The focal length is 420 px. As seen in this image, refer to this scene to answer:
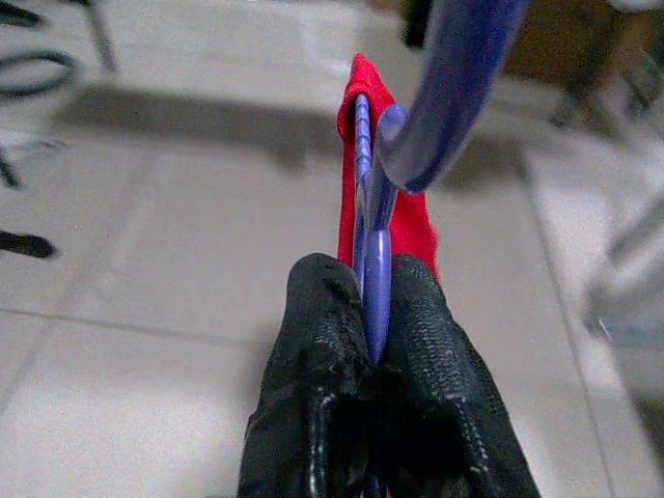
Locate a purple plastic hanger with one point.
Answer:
(363, 176)

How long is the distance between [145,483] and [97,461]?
0.093 m

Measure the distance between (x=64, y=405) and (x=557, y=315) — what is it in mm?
1008

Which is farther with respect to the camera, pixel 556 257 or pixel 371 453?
pixel 556 257

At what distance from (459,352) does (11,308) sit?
1.033 meters

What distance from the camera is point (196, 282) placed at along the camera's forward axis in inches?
35.89

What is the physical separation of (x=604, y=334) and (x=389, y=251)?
3.378 ft

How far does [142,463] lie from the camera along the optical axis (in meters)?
0.695

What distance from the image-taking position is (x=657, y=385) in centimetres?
86.1

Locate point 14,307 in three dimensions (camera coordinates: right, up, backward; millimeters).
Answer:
(-645, -127, -845)

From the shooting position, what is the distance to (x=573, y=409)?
81.6cm

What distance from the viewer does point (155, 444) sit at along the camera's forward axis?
71.4cm

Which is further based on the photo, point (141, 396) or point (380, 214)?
point (141, 396)

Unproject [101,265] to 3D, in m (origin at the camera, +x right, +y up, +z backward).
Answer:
(-0.508, -0.044, -0.916)

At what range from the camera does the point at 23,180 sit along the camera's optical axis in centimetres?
104.9

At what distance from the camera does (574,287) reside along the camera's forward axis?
0.982 m

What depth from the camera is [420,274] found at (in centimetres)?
7.7
